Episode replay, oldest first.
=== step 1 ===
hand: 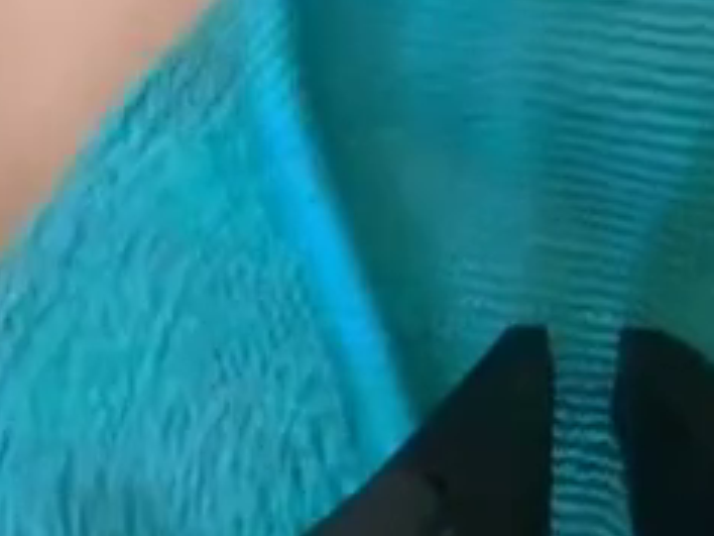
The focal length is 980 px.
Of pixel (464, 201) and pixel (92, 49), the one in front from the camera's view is pixel (464, 201).
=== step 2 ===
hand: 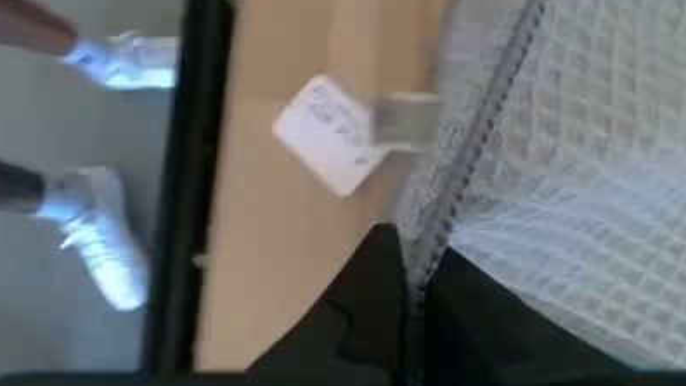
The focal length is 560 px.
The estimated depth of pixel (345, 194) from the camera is 9.9 in.
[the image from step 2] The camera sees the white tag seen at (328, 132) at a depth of 10.0 in.
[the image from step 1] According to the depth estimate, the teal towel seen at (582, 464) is 4.2 in from the camera.
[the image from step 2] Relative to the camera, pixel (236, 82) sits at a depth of 10.6 in.
